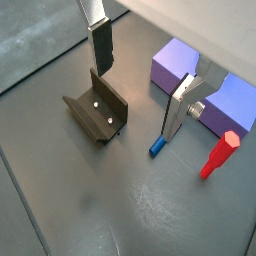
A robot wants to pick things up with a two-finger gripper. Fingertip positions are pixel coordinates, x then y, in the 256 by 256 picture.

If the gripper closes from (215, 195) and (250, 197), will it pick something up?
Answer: No

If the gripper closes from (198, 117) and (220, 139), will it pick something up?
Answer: No

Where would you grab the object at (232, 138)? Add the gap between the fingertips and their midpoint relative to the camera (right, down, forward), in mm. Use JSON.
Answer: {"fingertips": [[209, 140], [233, 165]], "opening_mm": 44, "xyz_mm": [154, 30, 248]}

